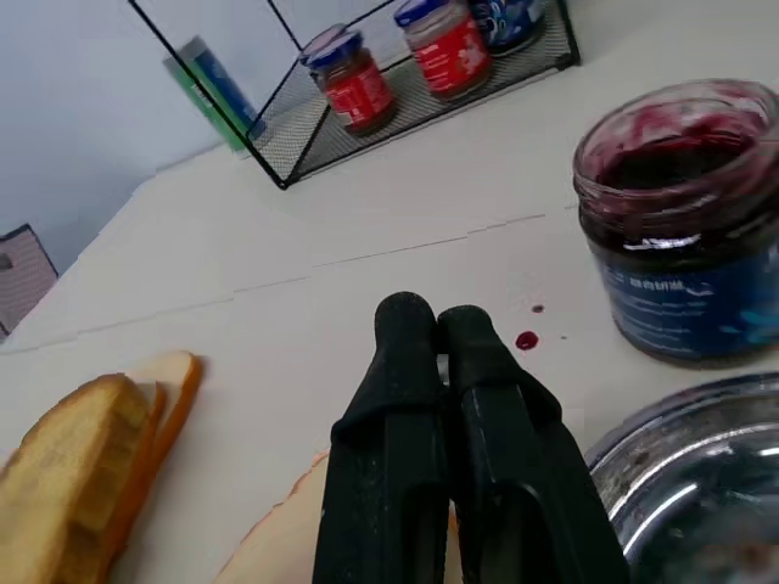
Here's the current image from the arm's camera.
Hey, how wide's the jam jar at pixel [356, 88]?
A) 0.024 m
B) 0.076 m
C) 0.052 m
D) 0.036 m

C) 0.052 m

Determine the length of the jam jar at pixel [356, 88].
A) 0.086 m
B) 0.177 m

A) 0.086 m

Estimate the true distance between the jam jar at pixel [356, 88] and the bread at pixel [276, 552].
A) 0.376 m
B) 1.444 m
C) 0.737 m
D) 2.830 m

A) 0.376 m

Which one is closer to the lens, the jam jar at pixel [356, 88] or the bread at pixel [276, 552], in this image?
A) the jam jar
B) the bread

B) the bread

